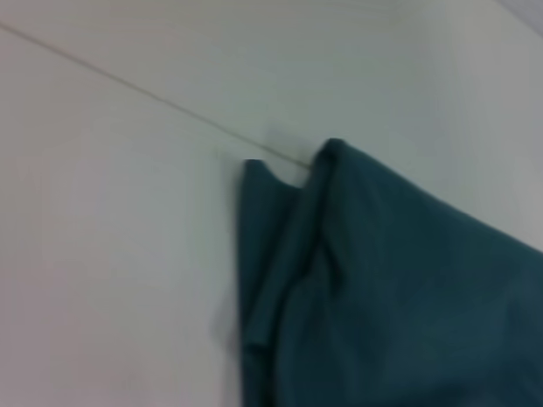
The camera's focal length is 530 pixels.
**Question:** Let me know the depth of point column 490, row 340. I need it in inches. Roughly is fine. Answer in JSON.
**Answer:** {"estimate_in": 14}

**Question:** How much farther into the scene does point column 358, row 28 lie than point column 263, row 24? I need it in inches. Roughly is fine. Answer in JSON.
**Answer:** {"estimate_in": 4}

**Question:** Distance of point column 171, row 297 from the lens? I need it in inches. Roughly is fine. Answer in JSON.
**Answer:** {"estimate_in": 10}

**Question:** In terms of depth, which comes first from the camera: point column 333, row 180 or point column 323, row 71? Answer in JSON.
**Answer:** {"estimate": "point column 333, row 180"}

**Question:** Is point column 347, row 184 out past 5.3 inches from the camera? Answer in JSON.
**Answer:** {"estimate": true}

